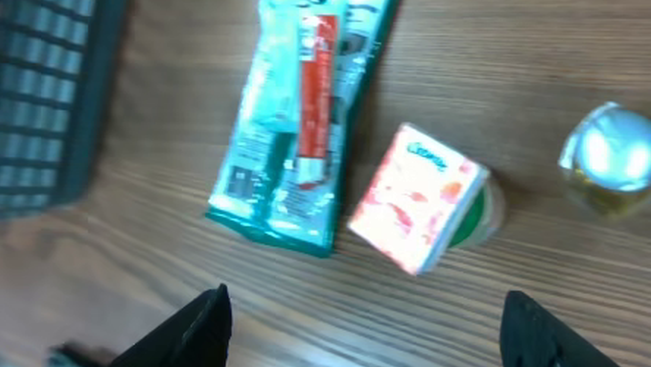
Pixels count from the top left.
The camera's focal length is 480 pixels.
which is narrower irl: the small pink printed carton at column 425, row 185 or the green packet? the small pink printed carton
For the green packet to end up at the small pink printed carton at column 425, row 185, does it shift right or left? right
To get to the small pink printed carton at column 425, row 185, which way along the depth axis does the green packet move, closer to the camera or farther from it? closer
